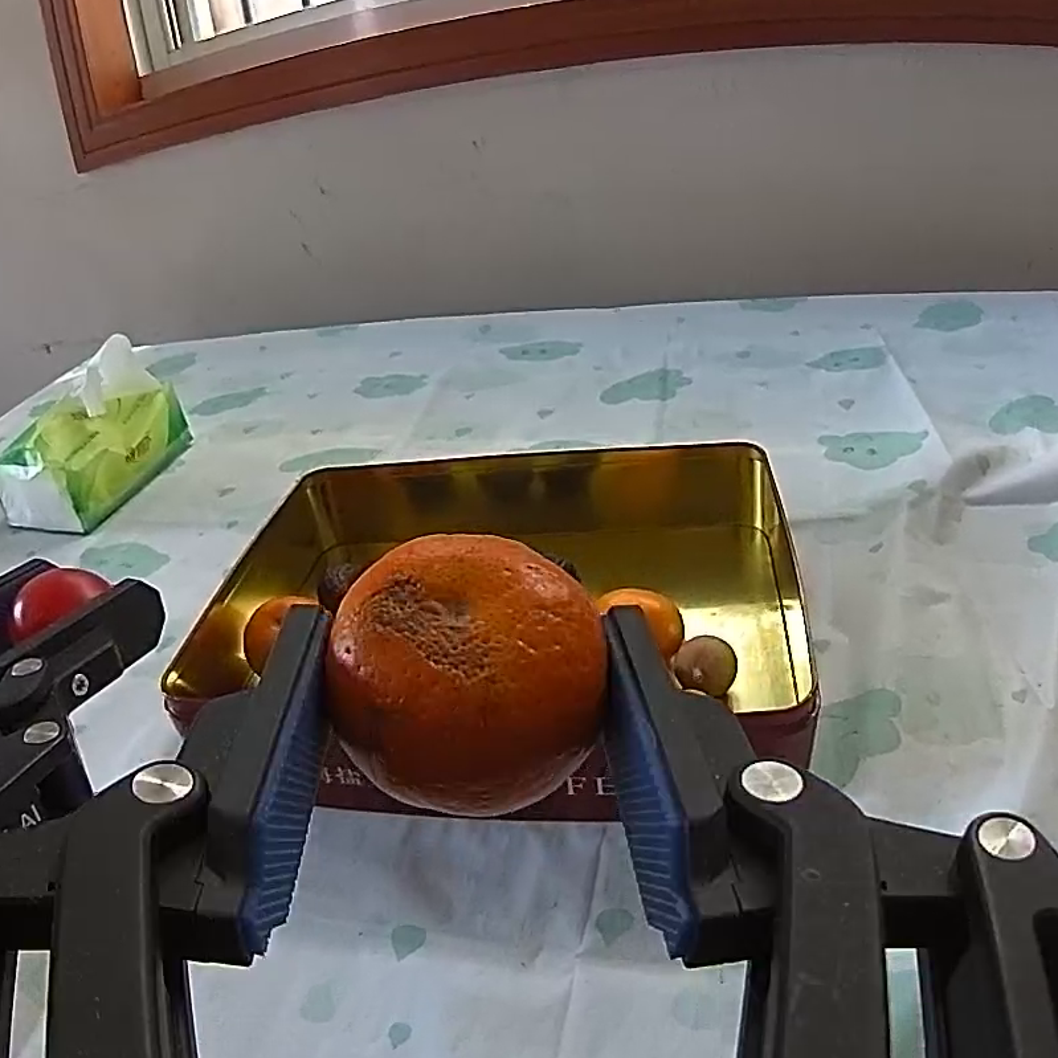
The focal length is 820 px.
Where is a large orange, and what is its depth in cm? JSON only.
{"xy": [465, 681], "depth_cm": 9.8}
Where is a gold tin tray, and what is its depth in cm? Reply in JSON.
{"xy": [678, 521], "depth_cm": 39.5}
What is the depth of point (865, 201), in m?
0.693
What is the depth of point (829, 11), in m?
0.625
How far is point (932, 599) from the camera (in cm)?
30.7
